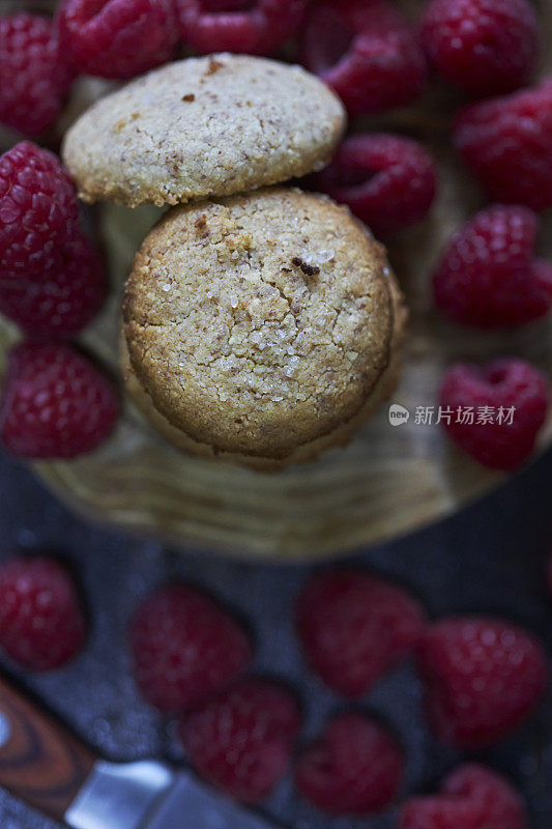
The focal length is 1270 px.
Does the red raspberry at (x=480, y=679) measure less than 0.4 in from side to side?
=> no
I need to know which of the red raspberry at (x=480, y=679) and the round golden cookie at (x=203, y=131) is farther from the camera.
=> the red raspberry
